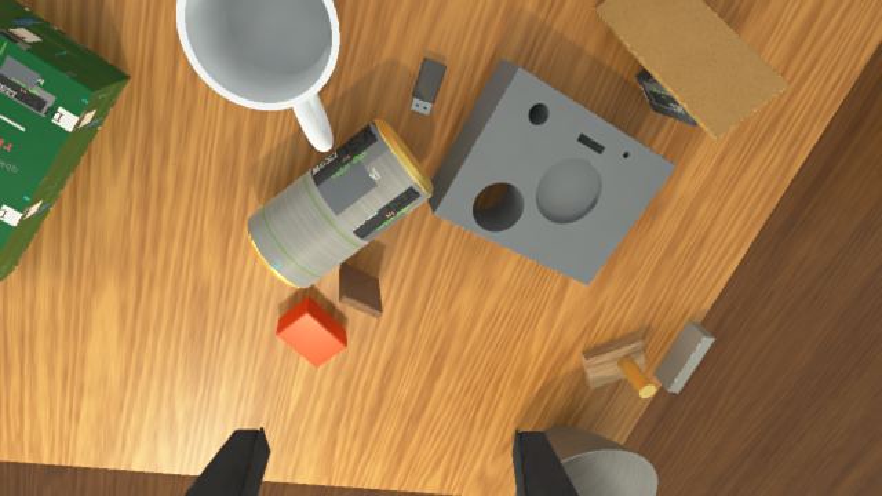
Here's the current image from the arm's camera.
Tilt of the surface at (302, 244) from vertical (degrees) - 82°
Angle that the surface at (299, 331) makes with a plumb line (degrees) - 90°
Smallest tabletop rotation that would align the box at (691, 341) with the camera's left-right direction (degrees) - 70°
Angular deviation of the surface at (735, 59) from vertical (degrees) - 48°
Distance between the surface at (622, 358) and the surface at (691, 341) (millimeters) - 73 millimetres
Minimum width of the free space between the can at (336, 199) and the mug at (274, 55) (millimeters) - 10 millimetres
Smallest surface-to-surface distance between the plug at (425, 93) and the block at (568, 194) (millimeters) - 29 millimetres
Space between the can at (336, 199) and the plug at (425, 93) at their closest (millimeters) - 19 millimetres
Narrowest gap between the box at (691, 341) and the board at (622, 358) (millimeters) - 24 millimetres
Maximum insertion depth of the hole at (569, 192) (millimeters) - 6 millimetres
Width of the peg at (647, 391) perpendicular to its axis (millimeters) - 16 millimetres
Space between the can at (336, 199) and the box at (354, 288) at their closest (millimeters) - 16 millimetres
